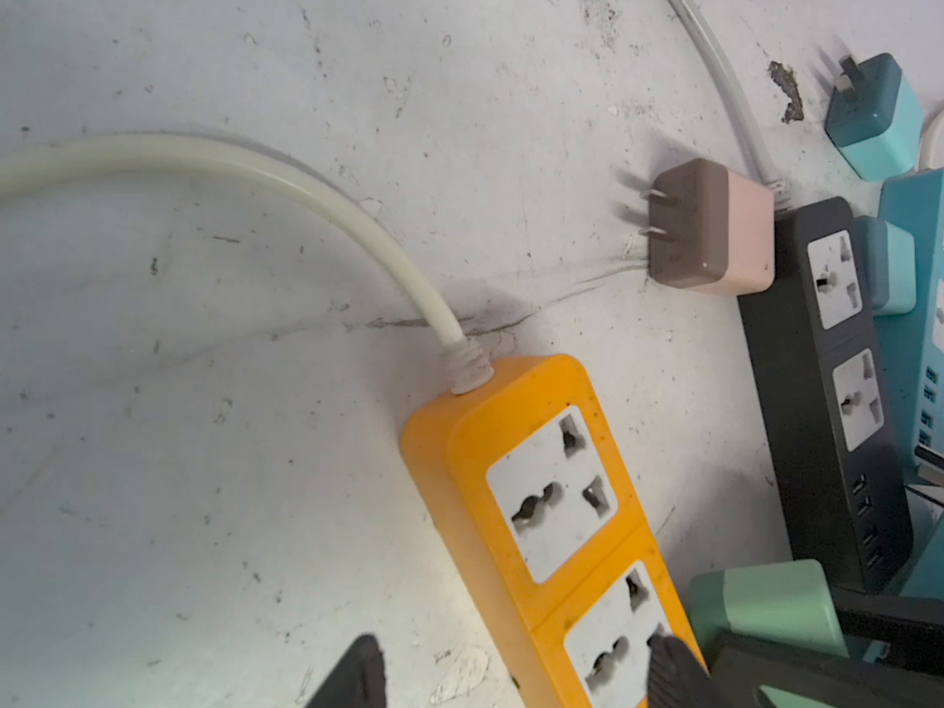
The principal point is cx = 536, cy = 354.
Input: Estimate where the teal adapter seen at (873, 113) is relative to the camera in 3D, returning x, y, z in centimetres with axes x right, y up, z forward.
Output: (17.1, 11.0, 27.4)
